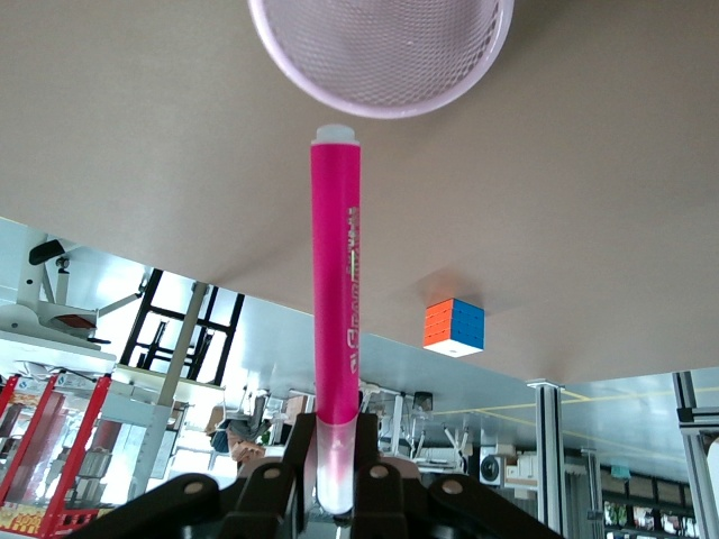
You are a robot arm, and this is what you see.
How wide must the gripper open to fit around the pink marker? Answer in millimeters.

14 millimetres

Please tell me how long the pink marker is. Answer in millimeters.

128 millimetres

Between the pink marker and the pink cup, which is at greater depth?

The pink cup

